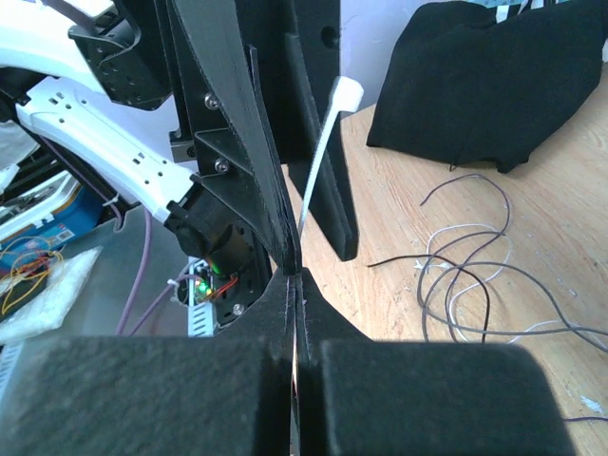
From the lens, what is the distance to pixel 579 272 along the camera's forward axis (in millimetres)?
373

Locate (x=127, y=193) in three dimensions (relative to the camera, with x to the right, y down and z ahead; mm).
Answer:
(-385, -80, 802)

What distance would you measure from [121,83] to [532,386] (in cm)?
30.3

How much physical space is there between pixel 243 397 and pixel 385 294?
1.391 ft

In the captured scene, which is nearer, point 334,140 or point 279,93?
point 334,140

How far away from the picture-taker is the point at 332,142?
0.422ft

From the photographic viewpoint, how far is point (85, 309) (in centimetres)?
64.2

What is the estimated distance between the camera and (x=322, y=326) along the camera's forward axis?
8.6 centimetres

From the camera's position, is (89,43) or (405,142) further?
(405,142)

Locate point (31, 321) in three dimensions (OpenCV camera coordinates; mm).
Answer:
(-472, 157, 635)

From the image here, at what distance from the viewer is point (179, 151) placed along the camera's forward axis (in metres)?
0.179

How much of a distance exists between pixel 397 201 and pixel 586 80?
0.288 m

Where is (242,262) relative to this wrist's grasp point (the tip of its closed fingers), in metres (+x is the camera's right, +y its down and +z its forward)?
(-0.086, 0.029, 0.391)

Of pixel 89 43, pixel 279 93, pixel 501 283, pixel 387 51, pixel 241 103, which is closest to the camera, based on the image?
pixel 241 103

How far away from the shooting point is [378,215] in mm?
528

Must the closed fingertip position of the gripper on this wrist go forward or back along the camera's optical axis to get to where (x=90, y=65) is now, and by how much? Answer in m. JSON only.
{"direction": "forward", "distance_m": 0.117}

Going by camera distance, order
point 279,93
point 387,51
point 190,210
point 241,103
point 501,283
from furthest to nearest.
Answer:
1. point 387,51
2. point 190,210
3. point 501,283
4. point 279,93
5. point 241,103

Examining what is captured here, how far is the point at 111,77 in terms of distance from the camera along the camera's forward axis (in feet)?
0.869

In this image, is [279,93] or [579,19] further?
[579,19]

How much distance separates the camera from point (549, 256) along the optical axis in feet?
1.298

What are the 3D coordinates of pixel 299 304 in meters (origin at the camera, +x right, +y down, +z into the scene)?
(-0.002, 0.020, 0.102)

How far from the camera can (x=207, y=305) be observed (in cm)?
52.6

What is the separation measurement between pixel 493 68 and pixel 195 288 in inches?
20.55

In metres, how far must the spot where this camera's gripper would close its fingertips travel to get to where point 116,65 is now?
0.207

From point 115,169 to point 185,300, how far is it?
0.717 feet

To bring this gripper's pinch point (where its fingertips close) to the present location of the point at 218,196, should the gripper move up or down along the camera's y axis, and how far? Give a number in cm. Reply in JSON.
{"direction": "up", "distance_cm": 3.3}

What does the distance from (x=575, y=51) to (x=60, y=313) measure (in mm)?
876
